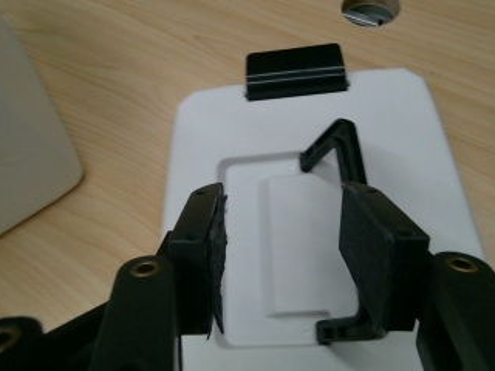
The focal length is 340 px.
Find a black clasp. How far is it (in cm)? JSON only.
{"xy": [296, 71], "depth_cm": 22.2}
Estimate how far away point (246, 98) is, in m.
0.230
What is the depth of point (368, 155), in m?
0.202
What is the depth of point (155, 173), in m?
0.247
